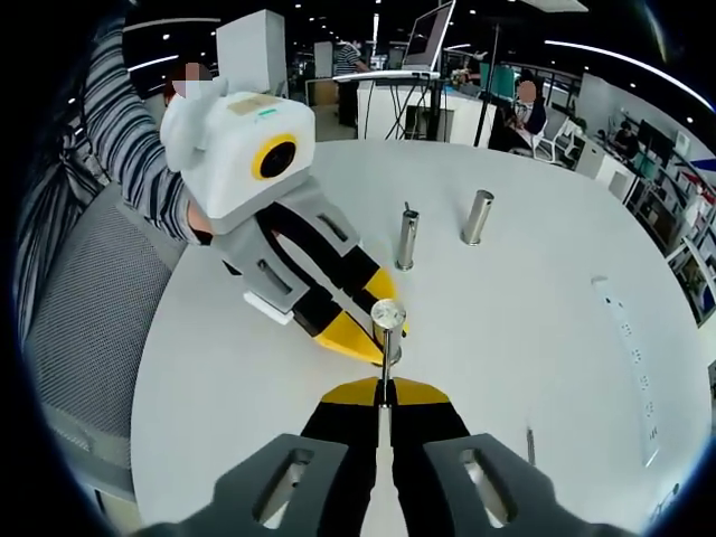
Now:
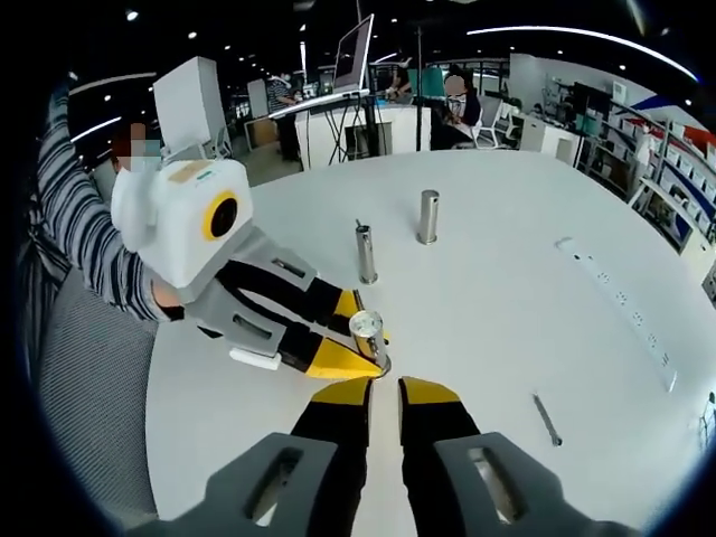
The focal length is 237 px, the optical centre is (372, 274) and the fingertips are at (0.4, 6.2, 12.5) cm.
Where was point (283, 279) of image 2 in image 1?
[324, 237]
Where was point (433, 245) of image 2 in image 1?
[475, 247]
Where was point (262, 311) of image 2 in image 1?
[290, 264]
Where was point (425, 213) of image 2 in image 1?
[475, 213]
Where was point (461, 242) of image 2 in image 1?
[502, 250]
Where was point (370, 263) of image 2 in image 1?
[409, 250]
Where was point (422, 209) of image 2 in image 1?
[473, 209]
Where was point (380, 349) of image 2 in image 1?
[395, 341]
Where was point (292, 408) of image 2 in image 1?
[293, 370]
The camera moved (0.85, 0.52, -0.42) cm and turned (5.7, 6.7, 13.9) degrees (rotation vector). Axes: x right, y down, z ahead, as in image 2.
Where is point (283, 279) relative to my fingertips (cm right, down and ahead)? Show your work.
Match in image 1: (324, 237)
Lens distortion: small
With the camera's turn undone = (324, 237) rotated by (-5.7, -6.7, -13.9) degrees = (290, 276)
Shift in x = 290 - 283 = 7 px, too small to triangulate
Estimated depth ~ 15.1 cm
Right of the camera ~ -6.0 cm
Down from the camera ~ 0.3 cm
Offset = (right, down, depth) - fingertips = (-6.0, 0.3, 15.1) - (0.4, 6.2, 12.5) = (-6.4, -5.9, 2.6) cm
Would the fingertips close on that exact spot? no
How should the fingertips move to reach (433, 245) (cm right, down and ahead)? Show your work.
Match in image 1: (475, 247)
Lens distortion: small
With the camera's turn undone = (475, 247) rotated by (-5.7, -6.7, -13.9) degrees = (437, 252)
Shift in y = 252 - 245 = 7 px, too small to triangulate
Estimated depth ~ 28.0 cm
Right of the camera = (x - centre x) * depth / focal length = (433 - 372) * 28.0 / 237 = 7.2 cm
Down from the camera = (y - centre y) * depth / focal length = (245 - 274) * 28.0 / 237 = -3.4 cm
Offset = (right, down, depth) - fingertips = (7.2, -3.4, 28.0) - (0.4, 6.2, 12.5) = (6.8, -9.6, 15.5) cm
Would the fingertips close on that exact spot? no
